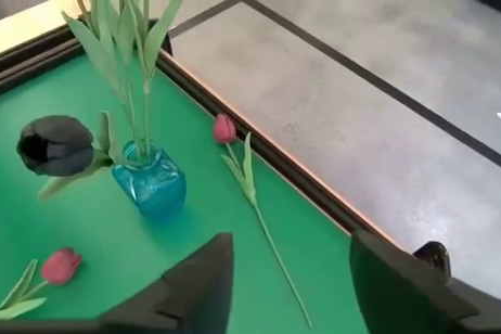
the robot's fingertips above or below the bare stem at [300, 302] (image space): above
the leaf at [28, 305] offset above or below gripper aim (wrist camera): down 21.5 centimetres
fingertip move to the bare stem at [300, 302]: right 4.8 centimetres, down 23.1 centimetres and forward 27.4 centimetres
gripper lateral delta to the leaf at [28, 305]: left 27.8 centimetres
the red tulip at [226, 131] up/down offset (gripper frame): down 4.7 centimetres
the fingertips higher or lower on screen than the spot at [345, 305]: higher
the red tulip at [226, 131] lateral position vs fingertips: left 5.5 centimetres
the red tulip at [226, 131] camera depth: 53.9 centimetres
